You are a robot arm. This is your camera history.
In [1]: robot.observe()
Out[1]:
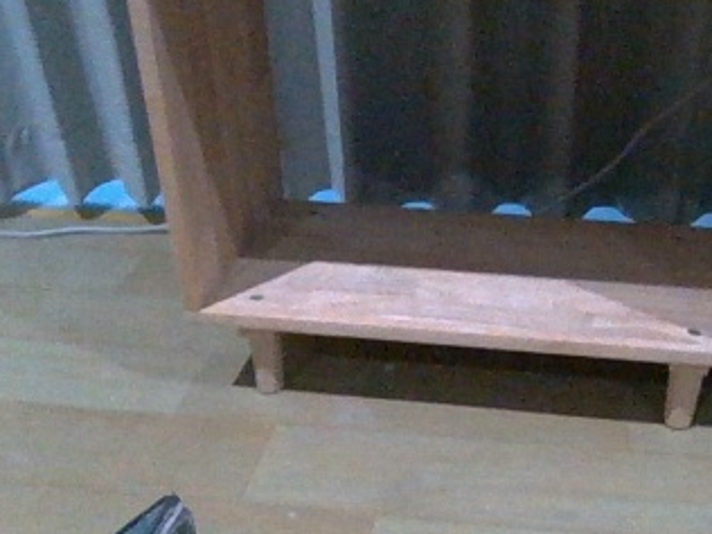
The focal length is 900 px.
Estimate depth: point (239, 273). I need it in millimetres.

1060 millimeters

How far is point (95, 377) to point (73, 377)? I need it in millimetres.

26 millimeters

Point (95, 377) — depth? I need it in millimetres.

1069 millimeters

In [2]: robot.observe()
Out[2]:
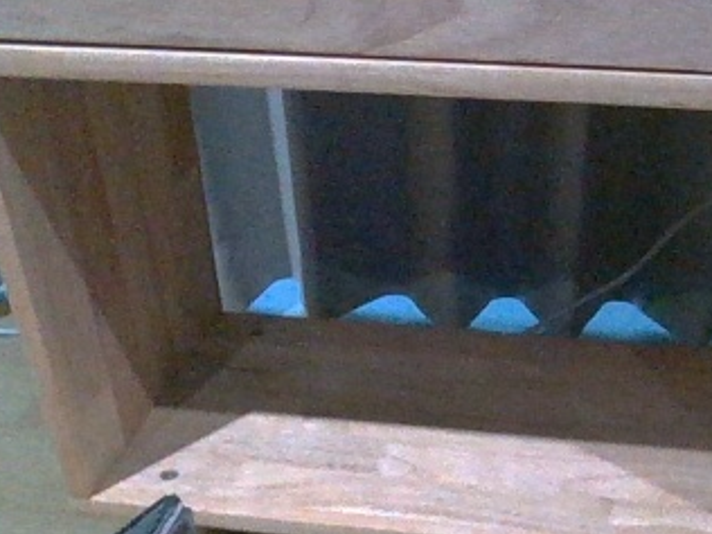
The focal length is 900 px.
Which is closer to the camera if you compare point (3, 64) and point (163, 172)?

Point (3, 64)

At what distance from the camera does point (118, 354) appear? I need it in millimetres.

755 millimeters

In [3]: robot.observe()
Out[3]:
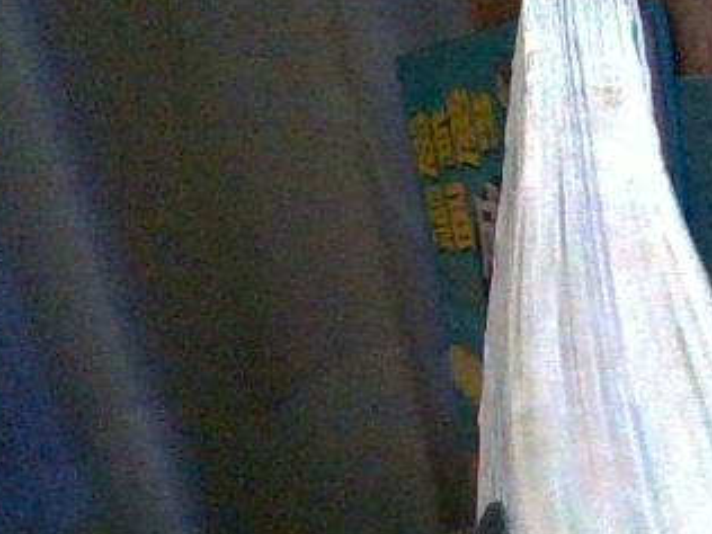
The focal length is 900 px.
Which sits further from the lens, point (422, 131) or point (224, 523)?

Point (224, 523)

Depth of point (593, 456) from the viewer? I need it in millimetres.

72 millimeters

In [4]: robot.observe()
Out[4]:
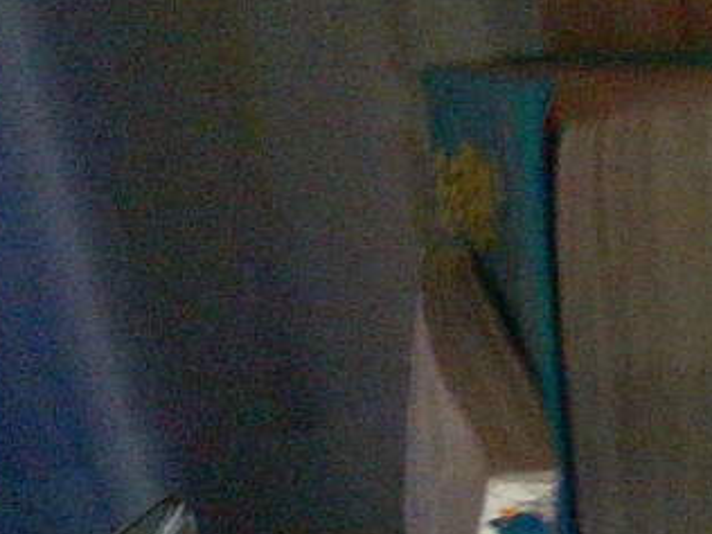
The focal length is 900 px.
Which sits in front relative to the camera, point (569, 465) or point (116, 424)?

Point (569, 465)

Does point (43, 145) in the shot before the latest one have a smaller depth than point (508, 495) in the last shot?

No

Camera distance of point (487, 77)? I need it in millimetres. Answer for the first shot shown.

1195 millimeters

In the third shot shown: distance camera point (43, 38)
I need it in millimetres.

498 millimeters

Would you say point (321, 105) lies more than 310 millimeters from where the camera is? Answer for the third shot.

Yes

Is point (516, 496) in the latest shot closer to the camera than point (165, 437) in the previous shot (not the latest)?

Yes

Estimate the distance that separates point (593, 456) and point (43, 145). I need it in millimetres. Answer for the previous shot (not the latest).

480 millimeters

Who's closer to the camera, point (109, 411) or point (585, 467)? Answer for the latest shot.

Point (585, 467)

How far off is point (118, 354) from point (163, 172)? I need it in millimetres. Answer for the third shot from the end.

162 millimeters

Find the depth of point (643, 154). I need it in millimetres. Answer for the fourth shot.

177 millimeters

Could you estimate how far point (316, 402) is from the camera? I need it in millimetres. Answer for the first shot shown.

998 millimeters

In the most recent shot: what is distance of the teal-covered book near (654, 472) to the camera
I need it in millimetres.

192 millimeters

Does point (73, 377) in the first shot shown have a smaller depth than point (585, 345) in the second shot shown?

No

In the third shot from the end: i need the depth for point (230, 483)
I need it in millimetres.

727 millimeters

